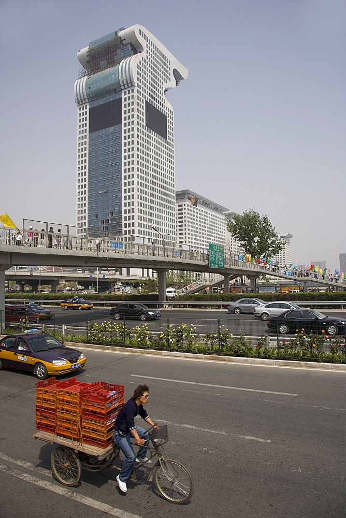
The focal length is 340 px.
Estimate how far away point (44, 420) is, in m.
5.332
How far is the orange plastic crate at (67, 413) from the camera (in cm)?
505.9
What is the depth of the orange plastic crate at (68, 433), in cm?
506.6
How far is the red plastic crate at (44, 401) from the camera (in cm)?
535.2
